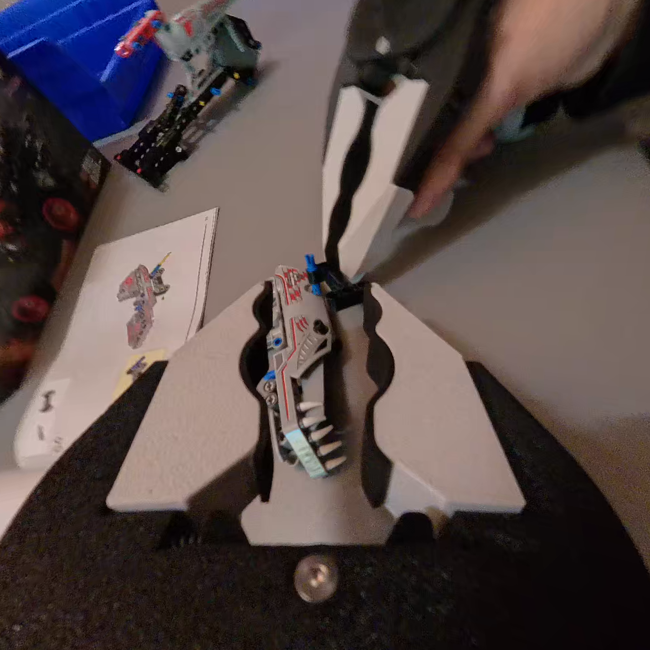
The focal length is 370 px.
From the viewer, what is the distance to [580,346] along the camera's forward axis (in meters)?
0.166

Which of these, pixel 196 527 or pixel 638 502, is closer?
pixel 196 527

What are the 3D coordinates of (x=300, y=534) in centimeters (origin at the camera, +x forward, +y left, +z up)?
(16.8, 1.1, -9.6)

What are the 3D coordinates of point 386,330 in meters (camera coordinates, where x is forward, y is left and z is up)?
(0.107, -0.018, -0.002)

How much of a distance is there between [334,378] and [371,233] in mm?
78

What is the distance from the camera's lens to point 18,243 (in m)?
0.296

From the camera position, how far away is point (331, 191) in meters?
0.201

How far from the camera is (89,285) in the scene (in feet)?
1.021

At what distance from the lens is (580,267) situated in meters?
0.184

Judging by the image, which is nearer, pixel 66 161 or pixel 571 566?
pixel 571 566

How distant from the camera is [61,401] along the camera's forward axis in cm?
24.4

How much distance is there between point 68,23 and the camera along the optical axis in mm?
500

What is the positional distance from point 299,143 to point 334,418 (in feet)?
0.773

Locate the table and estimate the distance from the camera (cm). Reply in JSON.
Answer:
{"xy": [545, 314], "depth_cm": 17.9}

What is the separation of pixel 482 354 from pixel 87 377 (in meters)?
0.251

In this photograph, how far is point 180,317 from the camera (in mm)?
257

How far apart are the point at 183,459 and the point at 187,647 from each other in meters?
0.031
